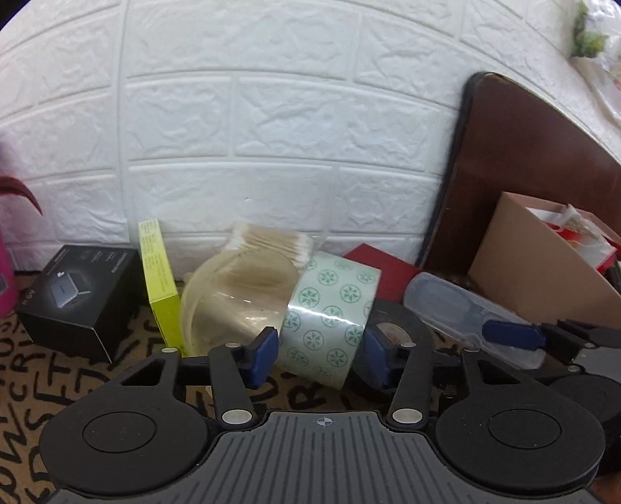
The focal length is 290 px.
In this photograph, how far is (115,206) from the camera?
22.5cm

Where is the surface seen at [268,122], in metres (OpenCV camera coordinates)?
(-0.046, -0.120, 0.223)

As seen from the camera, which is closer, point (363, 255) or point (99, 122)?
point (99, 122)

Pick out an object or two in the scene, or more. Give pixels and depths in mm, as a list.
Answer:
- lime-yellow flat box (158, 282): 172 mm

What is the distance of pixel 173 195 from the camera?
0.781 feet

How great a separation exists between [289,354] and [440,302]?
0.158 meters

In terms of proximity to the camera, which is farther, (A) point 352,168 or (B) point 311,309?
(A) point 352,168

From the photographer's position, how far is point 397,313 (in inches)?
8.62

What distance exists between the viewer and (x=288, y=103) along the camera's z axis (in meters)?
0.217

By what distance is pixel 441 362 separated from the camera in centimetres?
9.1

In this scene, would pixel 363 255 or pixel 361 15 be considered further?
pixel 363 255

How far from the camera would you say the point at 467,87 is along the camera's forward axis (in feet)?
0.752

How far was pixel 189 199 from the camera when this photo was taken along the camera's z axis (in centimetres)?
24.5

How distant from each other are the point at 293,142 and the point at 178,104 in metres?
0.107

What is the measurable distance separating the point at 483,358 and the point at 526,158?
1.042ft

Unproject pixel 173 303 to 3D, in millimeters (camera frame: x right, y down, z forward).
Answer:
(-95, 25, 167)

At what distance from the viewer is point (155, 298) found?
0.528 feet

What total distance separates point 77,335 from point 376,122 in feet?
1.018
